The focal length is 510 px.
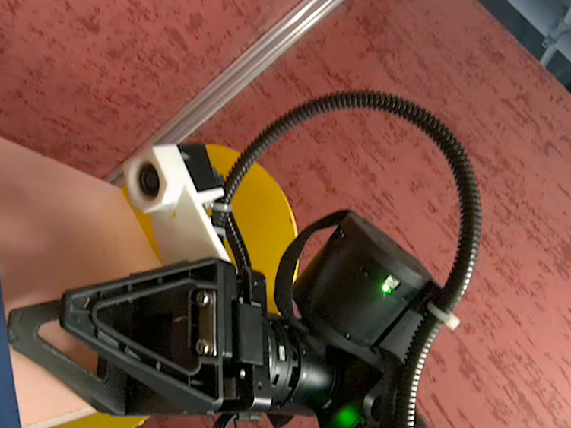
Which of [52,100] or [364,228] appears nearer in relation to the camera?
[364,228]

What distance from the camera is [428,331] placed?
0.301m

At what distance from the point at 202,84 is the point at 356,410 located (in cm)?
71.2

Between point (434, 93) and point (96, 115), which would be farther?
point (434, 93)

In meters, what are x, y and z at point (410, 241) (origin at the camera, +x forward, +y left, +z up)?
(0.887, -0.185, -0.040)

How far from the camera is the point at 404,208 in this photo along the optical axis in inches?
35.18

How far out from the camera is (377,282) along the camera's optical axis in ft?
0.980

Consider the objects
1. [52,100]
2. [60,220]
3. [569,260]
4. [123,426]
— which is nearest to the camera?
[60,220]

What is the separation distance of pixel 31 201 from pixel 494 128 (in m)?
0.742

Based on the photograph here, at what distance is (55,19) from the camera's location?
0.567m

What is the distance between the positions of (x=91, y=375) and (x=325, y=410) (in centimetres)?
14.7

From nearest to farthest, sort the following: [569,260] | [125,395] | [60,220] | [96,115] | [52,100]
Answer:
[125,395] → [60,220] → [52,100] → [96,115] → [569,260]

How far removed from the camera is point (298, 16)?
0.925 metres

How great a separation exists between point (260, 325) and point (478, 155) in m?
0.704

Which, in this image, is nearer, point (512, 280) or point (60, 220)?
point (60, 220)

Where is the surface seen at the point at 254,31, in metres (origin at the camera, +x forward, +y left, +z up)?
(0.897, 0.062, 0.296)

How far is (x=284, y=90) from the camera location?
95.4cm

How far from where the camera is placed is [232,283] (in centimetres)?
25.5

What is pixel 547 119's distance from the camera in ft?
2.864

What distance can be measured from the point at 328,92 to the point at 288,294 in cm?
65.2

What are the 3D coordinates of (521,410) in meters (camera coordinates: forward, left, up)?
(0.834, -0.321, -0.262)

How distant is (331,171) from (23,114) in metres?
0.512

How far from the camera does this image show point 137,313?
0.275 m
